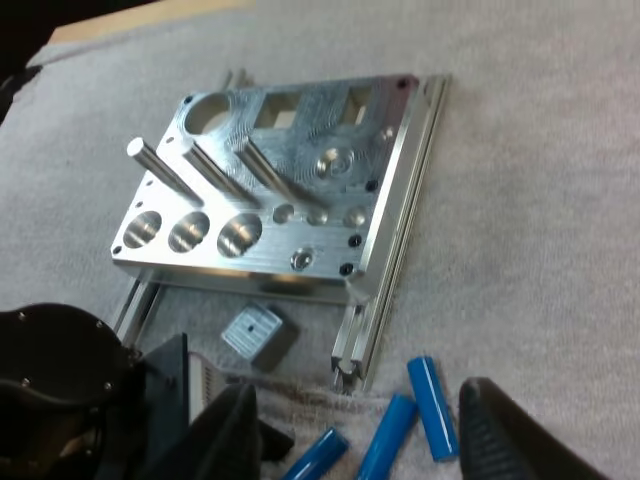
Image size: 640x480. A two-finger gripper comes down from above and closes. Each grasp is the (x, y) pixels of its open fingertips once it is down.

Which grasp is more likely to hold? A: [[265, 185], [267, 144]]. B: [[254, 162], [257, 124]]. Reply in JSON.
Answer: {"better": "A", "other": "finger_hits_object"}

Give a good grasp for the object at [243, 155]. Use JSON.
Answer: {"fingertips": [[256, 184], [264, 149]]}

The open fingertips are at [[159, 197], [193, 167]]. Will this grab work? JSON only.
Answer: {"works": false, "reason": "finger_hits_object"}

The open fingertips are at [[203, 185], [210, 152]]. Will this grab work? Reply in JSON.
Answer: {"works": true}

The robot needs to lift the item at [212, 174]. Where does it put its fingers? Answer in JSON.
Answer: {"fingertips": [[191, 184], [225, 153]]}

